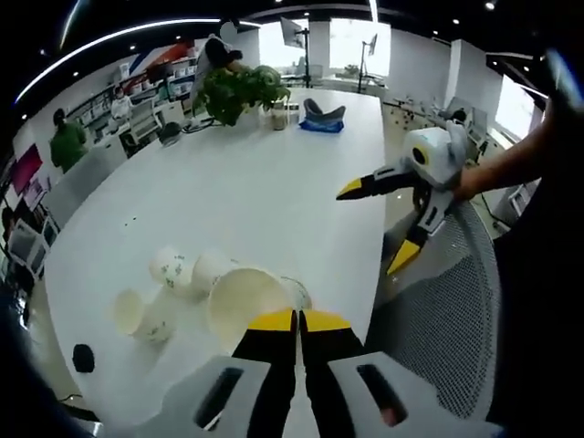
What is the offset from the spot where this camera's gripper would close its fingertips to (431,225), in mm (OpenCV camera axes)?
(167, -41, 70)

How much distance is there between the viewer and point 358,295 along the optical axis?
27.9 centimetres

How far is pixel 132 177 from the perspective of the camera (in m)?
0.58

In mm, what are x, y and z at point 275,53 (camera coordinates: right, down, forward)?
(-586, -4532, 3855)

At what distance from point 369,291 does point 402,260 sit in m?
0.10

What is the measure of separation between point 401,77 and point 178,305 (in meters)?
5.67

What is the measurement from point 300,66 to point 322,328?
2.41 metres

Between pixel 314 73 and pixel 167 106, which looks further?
pixel 314 73

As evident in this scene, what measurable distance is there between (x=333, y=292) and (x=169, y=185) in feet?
1.81

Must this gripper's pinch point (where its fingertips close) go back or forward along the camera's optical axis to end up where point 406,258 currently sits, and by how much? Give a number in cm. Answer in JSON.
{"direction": "forward", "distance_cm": 7.5}

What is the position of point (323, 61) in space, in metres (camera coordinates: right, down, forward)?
(0.725, -4.196, 3.889)

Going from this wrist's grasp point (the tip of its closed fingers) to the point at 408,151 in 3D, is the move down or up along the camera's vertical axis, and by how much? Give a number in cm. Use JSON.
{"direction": "up", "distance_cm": 13.8}

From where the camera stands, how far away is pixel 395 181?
26.1cm

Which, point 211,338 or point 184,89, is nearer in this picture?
point 211,338

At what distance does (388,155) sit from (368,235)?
7.682 feet

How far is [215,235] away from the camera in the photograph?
0.37 m

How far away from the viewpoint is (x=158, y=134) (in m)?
2.20

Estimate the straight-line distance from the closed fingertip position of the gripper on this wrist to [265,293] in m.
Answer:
0.02

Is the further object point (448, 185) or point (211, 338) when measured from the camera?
point (211, 338)

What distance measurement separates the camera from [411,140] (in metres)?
0.19

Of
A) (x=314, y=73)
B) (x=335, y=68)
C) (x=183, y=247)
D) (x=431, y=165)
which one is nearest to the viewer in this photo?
(x=431, y=165)

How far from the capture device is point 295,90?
147.7 centimetres

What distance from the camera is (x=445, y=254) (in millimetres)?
228

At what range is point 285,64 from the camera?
3980 mm

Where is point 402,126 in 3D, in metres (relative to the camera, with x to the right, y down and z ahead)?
(2.134, -1.840, 3.134)

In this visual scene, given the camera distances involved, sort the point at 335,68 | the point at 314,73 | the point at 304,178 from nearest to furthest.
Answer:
the point at 304,178 < the point at 314,73 < the point at 335,68

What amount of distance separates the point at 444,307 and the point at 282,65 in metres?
5.77
